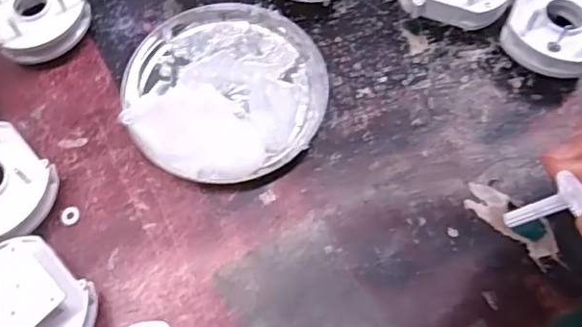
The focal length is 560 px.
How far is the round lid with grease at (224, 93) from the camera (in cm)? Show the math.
Edges: (120, 93), (329, 93)
Physical size ≈ 13.4 cm
Size in pixels = 329 - 120 = 209 px
Depth = focal length × physical size / size in pixels = 560 × 13.4 / 209 = 35.9 cm
